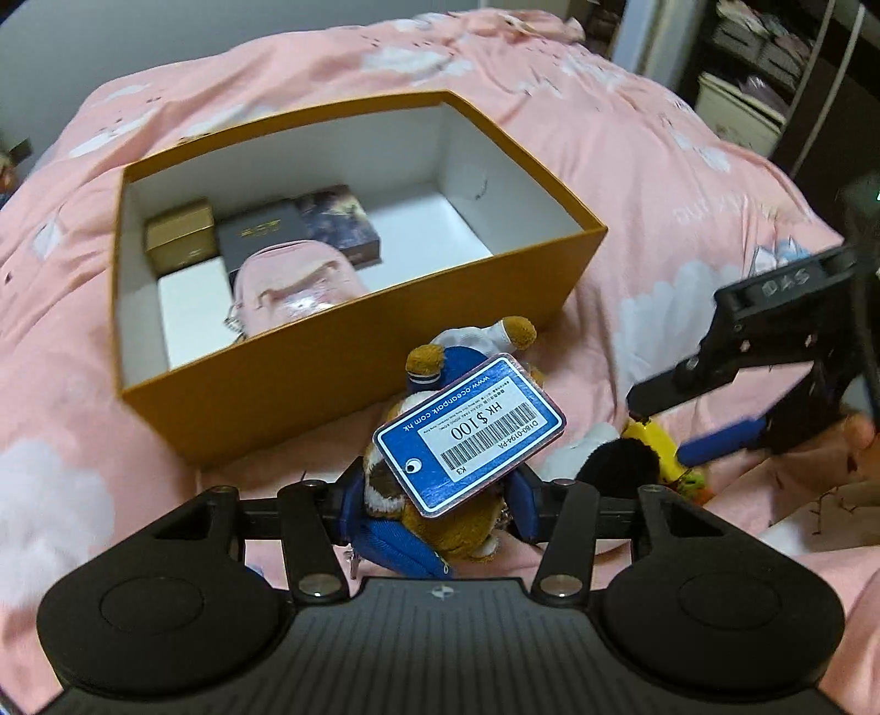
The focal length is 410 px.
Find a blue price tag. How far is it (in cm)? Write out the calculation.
Location: (471, 438)
Edges: (398, 480), (539, 387)
Span in pixels = √((539 - 398)² + (480 - 387)²) = 169 px
Actual span ≈ 5.4 cm
Depth = focal length × actual span / span in pixels = 410 × 5.4 / 169 = 13.1 cm
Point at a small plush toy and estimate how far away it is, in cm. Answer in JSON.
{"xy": [457, 523], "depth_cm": 12.8}
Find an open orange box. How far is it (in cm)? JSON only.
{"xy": [341, 363], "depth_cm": 20.7}
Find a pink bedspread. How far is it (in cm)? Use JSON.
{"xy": [633, 182], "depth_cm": 31.4}
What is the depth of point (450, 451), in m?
0.121
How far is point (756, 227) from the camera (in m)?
0.274
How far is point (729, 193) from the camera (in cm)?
29.1
